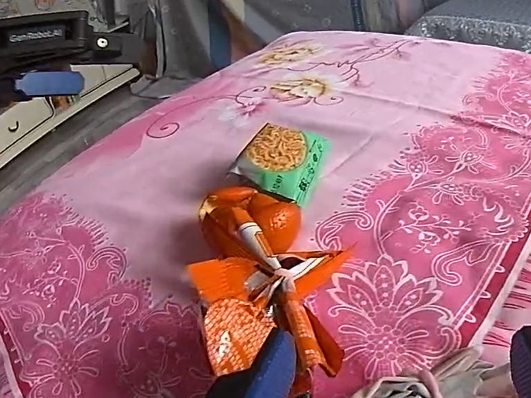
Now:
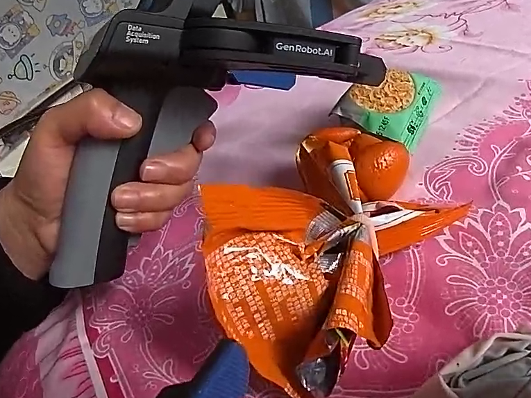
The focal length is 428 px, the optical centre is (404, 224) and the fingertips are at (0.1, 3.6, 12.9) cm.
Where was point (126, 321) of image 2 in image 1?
[54, 374]
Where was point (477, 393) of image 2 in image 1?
out of view
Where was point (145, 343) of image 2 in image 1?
[74, 395]
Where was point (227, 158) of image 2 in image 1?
[132, 213]
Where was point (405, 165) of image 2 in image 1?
[297, 222]
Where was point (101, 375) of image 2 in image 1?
out of view
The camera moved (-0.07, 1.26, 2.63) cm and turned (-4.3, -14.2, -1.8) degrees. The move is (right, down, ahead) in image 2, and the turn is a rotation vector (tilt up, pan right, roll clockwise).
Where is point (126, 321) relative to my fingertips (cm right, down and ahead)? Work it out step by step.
Same point in image 1: (54, 374)
Lens distortion: too large to triangulate
Depth by eye ≈ 19.7 cm
Right of the camera ≈ -15.5 cm
Down from the camera ≈ 5.4 cm
Offset = (right, down, depth) - fingertips = (-15.5, 5.4, 19.7) - (0.1, 3.6, 12.9) = (-15.6, 1.8, 6.8) cm
Is that point where the fingertips would close? no
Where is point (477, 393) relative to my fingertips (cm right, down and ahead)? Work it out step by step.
Same point in image 1: out of view, so can't triangulate
Depth by eye ≈ 12.3 cm
Right of the camera ≈ 2.3 cm
Down from the camera ≈ 5.2 cm
Offset = (right, down, depth) - fingertips = (2.3, 5.2, 12.3) - (0.1, 3.6, 12.9) = (2.2, 1.6, -0.6) cm
Is that point where the fingertips would close? maybe
